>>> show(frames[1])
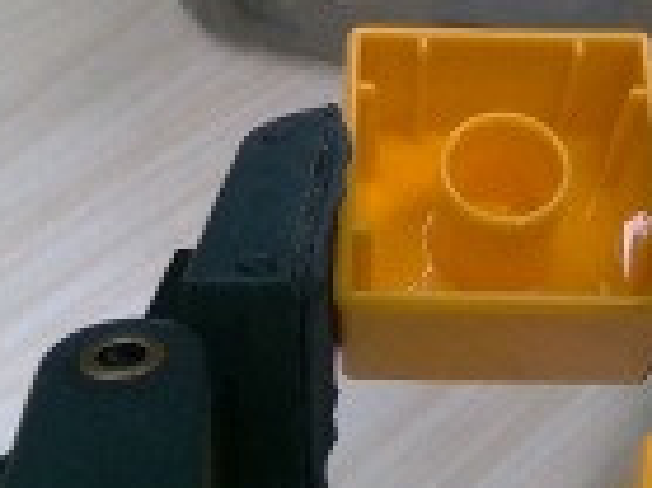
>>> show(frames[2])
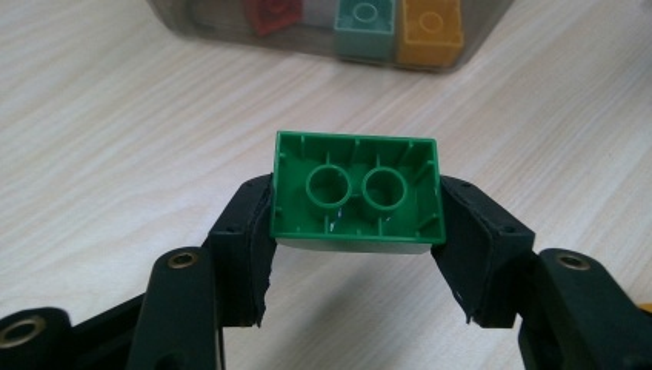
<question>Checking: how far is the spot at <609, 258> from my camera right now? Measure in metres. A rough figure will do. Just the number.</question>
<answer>0.16</answer>
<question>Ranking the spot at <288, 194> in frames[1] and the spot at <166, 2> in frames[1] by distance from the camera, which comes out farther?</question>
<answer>spot at <166, 2> in frames[1]</answer>
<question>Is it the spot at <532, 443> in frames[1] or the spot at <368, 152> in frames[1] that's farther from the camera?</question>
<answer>spot at <532, 443> in frames[1]</answer>
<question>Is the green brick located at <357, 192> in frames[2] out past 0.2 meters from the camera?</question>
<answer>no</answer>
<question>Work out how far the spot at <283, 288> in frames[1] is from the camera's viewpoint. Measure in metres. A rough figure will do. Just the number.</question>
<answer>0.08</answer>
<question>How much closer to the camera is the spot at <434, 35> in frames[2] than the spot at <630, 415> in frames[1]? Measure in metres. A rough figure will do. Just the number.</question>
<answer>0.04</answer>
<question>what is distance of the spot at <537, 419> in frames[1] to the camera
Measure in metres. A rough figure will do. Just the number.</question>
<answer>0.22</answer>
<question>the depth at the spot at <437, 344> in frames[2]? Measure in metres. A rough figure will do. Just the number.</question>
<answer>0.14</answer>
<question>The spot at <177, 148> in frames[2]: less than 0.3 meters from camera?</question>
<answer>yes</answer>
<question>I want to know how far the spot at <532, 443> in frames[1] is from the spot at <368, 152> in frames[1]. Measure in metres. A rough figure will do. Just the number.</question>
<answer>0.12</answer>
